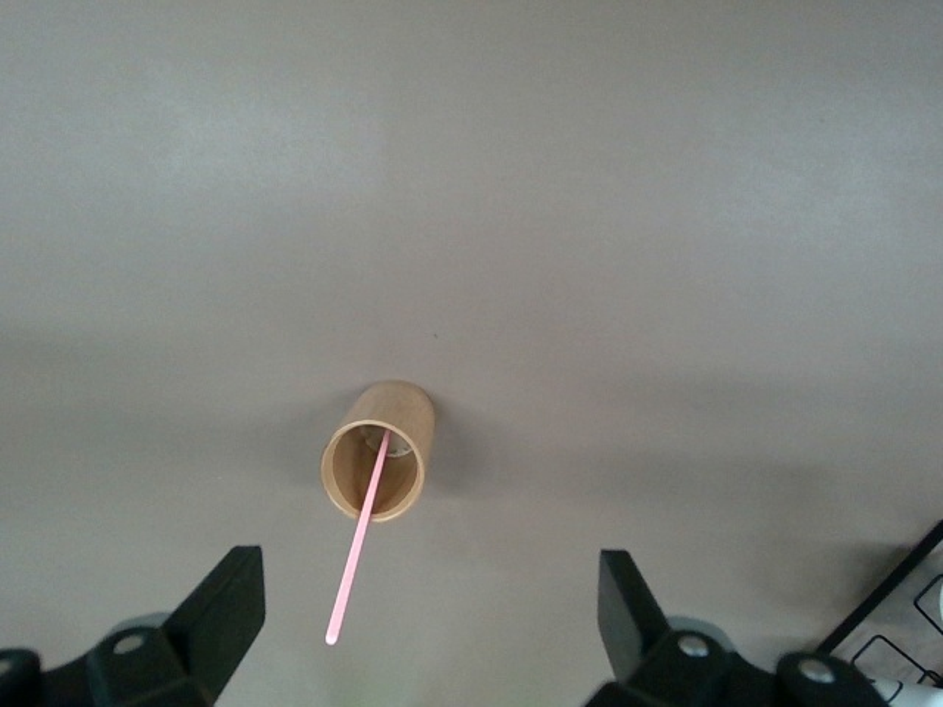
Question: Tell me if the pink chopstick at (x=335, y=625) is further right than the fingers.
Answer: No

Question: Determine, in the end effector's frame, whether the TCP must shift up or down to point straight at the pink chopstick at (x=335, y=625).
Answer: Down

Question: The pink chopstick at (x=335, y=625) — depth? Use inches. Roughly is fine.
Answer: Approx. 14 inches

